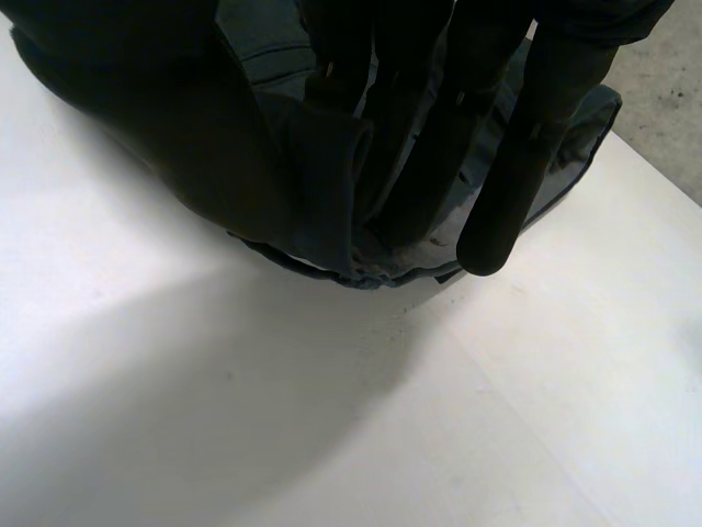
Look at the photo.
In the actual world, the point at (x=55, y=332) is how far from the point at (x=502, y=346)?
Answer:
About 18.4 cm, straight-line.
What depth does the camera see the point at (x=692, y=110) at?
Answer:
Around 54.6 cm.
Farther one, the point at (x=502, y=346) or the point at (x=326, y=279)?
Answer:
Probably the point at (x=502, y=346).
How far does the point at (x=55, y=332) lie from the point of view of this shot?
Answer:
Estimated at 12.5 cm.
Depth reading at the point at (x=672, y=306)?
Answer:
Approximately 33.1 cm.
